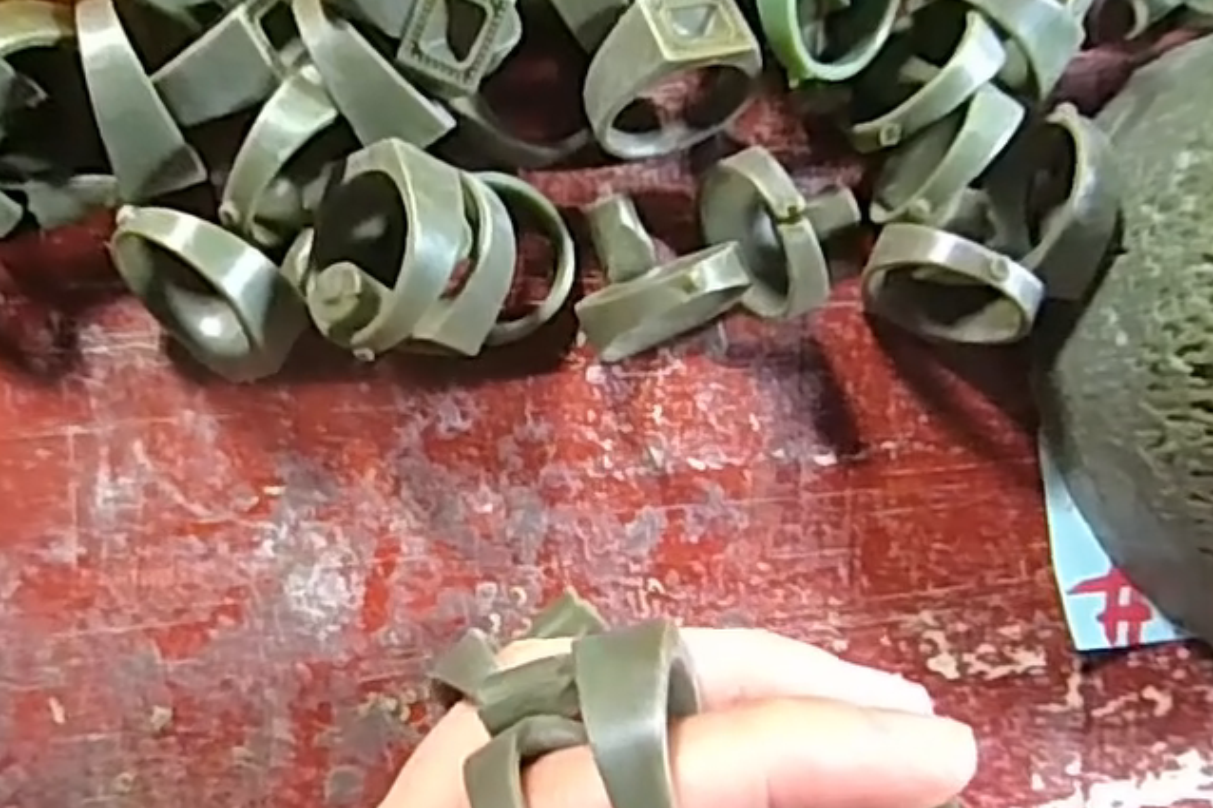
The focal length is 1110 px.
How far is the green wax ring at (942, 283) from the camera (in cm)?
17.1
